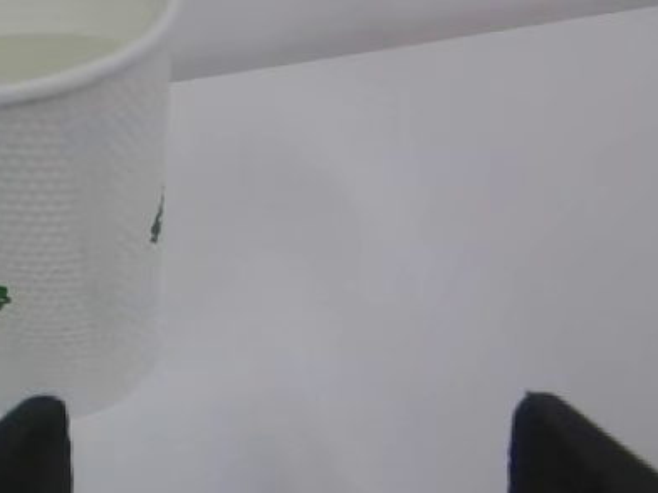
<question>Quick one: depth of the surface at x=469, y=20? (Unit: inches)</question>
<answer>roughly 18.0 inches</answer>
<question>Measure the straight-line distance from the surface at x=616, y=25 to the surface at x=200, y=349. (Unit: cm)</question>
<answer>roughly 31.0 centimetres</answer>
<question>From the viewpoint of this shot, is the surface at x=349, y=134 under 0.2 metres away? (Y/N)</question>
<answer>N</answer>
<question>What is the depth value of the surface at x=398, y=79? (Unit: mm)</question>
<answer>roughly 398 millimetres</answer>
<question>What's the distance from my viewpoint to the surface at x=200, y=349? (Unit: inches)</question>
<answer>roughly 10.2 inches</answer>
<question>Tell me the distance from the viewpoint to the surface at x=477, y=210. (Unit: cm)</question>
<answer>roughly 32.2 centimetres</answer>
